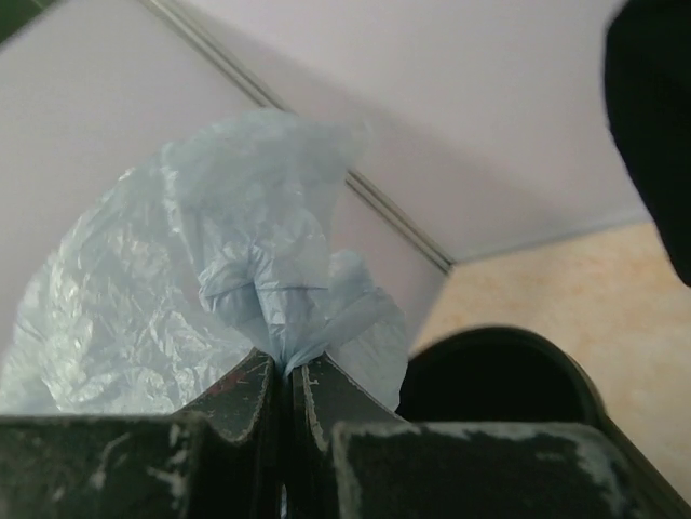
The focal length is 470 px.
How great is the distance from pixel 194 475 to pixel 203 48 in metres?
0.98

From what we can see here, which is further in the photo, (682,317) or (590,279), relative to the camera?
(590,279)

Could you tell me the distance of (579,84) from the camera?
2.139 ft

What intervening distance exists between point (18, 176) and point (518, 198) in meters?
0.84

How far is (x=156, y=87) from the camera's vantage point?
832 mm

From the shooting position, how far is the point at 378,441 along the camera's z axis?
3.2 centimetres

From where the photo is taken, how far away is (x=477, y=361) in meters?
0.42

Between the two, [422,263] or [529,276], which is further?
[422,263]

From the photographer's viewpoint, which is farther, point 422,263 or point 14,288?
point 422,263

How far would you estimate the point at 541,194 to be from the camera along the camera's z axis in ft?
2.70

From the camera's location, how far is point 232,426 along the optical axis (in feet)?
0.22

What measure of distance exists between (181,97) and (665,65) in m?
0.76

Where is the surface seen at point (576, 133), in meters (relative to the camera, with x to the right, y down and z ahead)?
(0.333, -0.183, 0.709)

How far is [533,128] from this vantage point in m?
0.73

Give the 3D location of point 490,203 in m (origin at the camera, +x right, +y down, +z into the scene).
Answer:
(0.269, -0.104, 0.899)

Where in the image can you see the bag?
(288, 297)

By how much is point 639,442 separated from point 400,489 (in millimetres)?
604

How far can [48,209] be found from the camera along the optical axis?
71.3 centimetres
